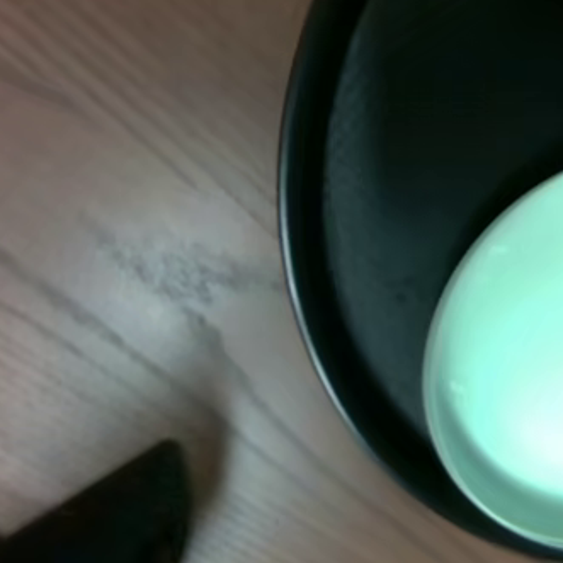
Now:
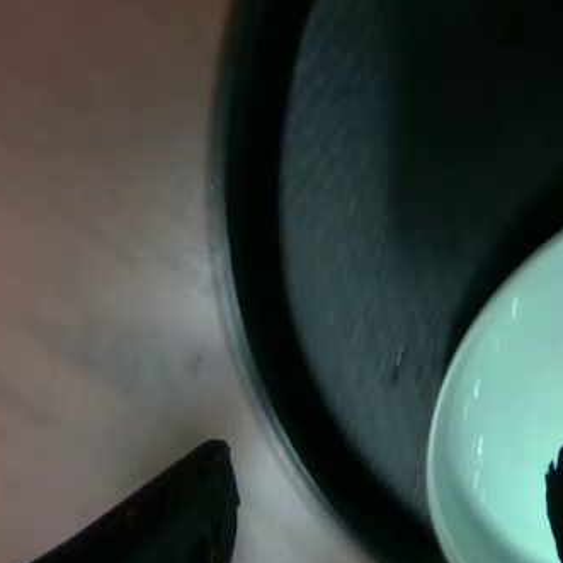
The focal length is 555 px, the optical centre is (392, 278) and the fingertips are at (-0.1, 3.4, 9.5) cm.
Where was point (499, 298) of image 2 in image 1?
[484, 245]
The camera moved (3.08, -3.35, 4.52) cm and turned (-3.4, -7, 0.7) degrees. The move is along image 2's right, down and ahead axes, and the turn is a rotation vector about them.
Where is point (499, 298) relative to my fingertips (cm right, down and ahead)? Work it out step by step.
Match in image 1: (484, 245)
Lens distortion: small
With the camera's turn undone = (484, 245) rotated by (3.4, 7, -0.7) degrees = (556, 209)
Parallax in y = 209 - 298 = -89 px
Pixels from centre = 209 - 278 = -69 px
Depth = (focal length · move down - pixels from centre · move ahead) / parallax = (555 · (-3.35) - (-69) · 4.52) / (-89) = (-1859.25 - (-311.88)) / (-89) = -1547.37 / (-89) = 17.4 cm
Right of the camera = (x - centre x) · depth / focal length = (499 - 392) · 17.4 / 555 = 3.4 cm
Down from the camera = (y - centre y) · depth / focal length = (298 - 278) · 17.4 / 555 = 0.6 cm
Offset = (right, down, depth) - fingertips = (3.4, 0.6, 17.4) - (-0.1, 3.4, 9.5) = (3.5, -2.8, 7.9) cm
Would the fingertips close on that exact spot? no
